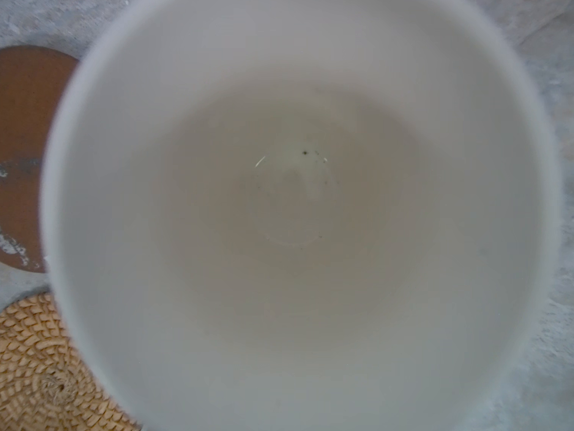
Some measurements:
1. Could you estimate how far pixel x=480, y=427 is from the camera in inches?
roughly 6.6 inches
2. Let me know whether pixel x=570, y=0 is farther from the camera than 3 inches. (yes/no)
yes
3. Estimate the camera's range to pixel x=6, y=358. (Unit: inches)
roughly 6.0 inches
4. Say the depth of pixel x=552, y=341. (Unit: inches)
roughly 6.4 inches
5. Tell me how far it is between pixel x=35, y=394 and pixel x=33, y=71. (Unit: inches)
roughly 6.9 inches
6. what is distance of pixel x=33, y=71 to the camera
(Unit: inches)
roughly 5.1 inches
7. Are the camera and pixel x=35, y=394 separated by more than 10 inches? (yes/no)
no
